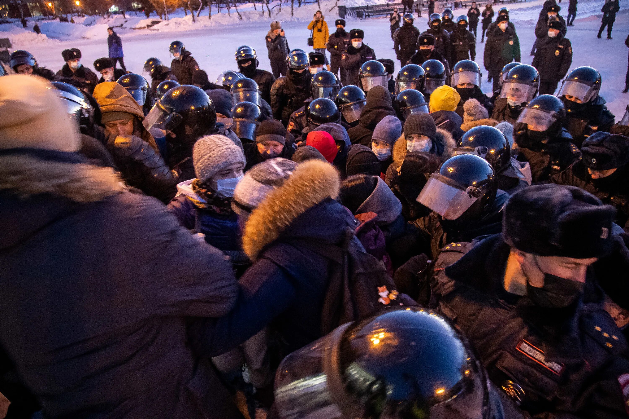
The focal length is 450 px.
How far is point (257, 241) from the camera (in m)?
1.252
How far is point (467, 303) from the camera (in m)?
1.359
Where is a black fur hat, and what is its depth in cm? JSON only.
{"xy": [558, 222], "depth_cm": 113.2}
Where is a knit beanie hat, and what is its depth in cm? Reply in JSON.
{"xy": [260, 184], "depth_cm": 132.9}
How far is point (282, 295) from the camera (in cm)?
120.2
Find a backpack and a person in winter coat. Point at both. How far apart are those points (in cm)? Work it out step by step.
Backpack: at (354, 283), depth: about 125.7 cm
Person in winter coat: at (281, 256), depth: about 121.9 cm
Difference in the image plane: about 21.7 cm
Depth difference = 125.7 - 121.9 = 3.8 cm
Distance = sqrt(difference in the image plane^2 + depth difference^2) = sqrt(21.7^2 + 3.8^2) = 22.0 cm
